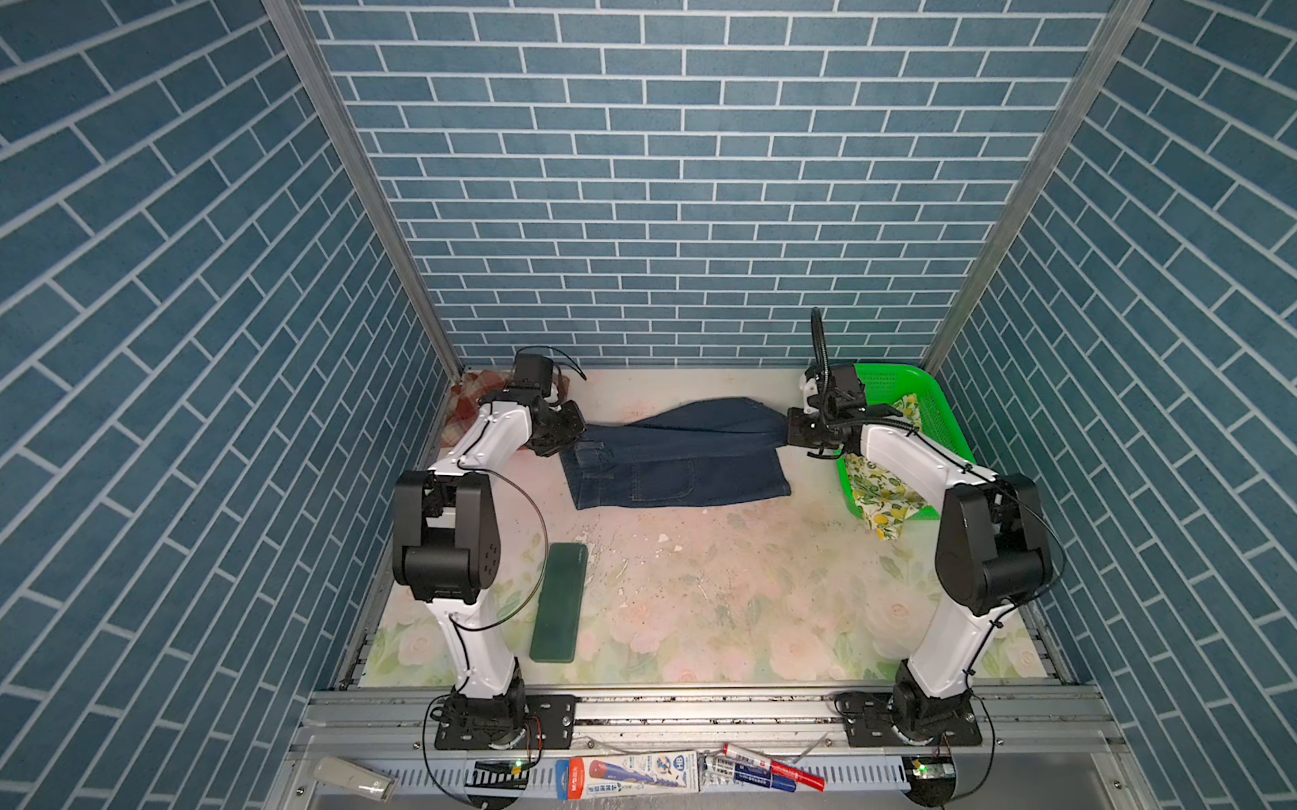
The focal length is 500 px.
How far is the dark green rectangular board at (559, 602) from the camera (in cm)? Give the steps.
Opposite edges: (534, 598), (584, 606)
Real size ≈ 8.7 cm
Size in pixels = √((584 - 534)² + (606 - 598)²) = 51 px
Depth = focal length · real size / size in pixels = 500 · 8.7 / 51 = 85.3 cm
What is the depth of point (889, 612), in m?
0.863
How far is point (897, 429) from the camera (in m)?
0.655
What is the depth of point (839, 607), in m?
0.872
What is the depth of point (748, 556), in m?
0.935
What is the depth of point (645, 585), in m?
0.890
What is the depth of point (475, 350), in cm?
124.0
